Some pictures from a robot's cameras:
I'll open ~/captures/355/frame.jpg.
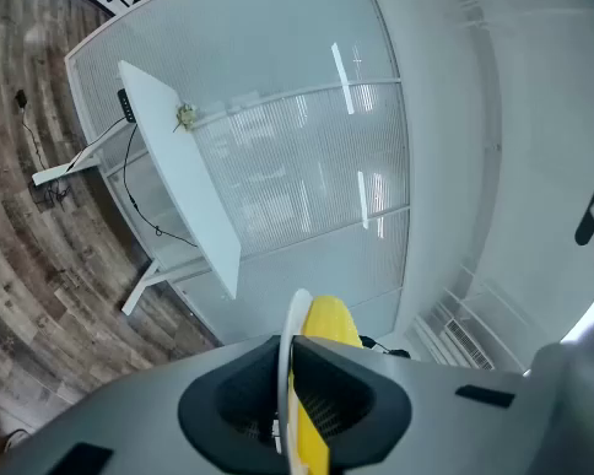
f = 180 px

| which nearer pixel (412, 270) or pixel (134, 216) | pixel (134, 216) |
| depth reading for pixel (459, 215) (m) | 1.8 |
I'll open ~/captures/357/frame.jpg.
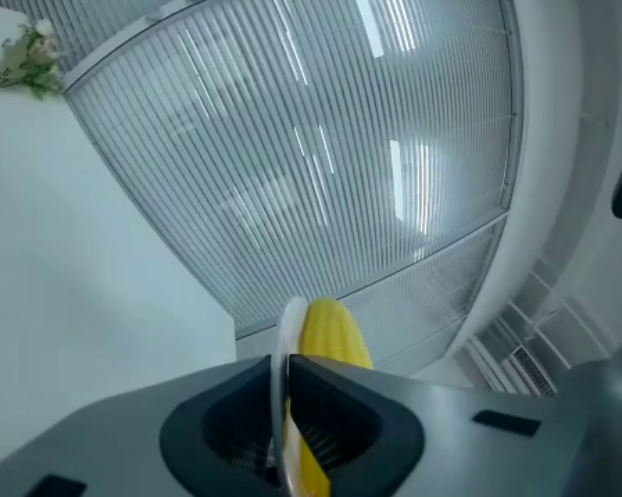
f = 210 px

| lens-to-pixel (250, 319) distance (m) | 0.8 |
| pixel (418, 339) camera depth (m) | 1.6 |
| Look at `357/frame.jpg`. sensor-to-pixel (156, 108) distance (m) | 0.4 |
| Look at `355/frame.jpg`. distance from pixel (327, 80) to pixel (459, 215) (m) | 2.0 |
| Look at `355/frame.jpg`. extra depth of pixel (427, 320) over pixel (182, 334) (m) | 1.4 |
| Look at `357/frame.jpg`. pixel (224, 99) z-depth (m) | 0.4 |
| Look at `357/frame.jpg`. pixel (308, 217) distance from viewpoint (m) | 0.7 |
